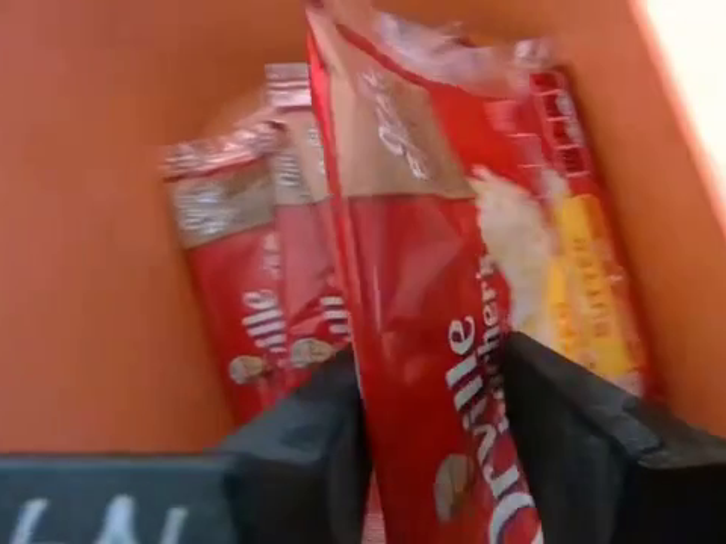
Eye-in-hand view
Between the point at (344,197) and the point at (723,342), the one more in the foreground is the point at (344,197).
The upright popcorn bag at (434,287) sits four inches from the camera.
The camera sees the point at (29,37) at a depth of six inches.
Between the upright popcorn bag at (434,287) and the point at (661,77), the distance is four inches.
